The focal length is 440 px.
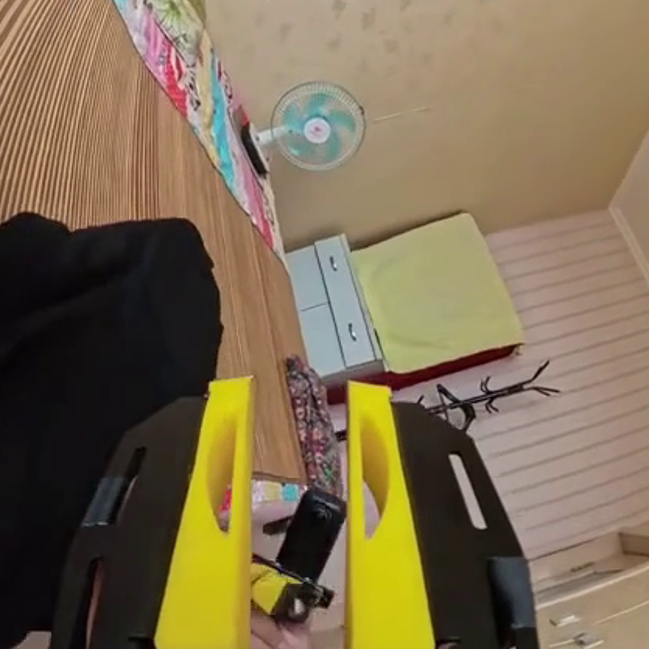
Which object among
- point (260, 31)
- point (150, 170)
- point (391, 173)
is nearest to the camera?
point (150, 170)

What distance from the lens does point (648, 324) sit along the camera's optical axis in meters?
2.93

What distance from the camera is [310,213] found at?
2.69 meters

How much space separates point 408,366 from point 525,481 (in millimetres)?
1172

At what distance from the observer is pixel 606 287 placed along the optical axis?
3057 mm

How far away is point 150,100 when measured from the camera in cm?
80.5

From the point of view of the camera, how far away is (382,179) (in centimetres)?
259.1

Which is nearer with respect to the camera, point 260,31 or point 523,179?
point 260,31

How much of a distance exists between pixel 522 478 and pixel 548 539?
484mm

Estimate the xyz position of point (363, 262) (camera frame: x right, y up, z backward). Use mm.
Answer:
(265, 426, -2997)

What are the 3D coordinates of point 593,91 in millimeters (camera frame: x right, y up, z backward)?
(1591, 1442, -2191)

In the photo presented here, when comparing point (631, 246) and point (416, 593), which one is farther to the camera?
point (631, 246)

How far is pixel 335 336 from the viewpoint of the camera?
8.906ft

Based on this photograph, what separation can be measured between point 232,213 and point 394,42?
4.143 feet

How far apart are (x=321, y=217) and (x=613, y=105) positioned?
6.703ft

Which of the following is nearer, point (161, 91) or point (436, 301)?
point (161, 91)

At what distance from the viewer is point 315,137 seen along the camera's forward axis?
1.81m

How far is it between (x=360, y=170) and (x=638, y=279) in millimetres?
2421

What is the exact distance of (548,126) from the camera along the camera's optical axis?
242.3cm

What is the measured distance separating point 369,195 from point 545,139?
1.20 m

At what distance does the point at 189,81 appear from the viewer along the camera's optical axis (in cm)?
114.2

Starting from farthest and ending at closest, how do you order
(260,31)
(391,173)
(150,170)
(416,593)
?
(391,173) → (260,31) → (150,170) → (416,593)

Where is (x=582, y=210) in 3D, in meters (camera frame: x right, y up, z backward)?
(2.123, 0.995, -3.279)
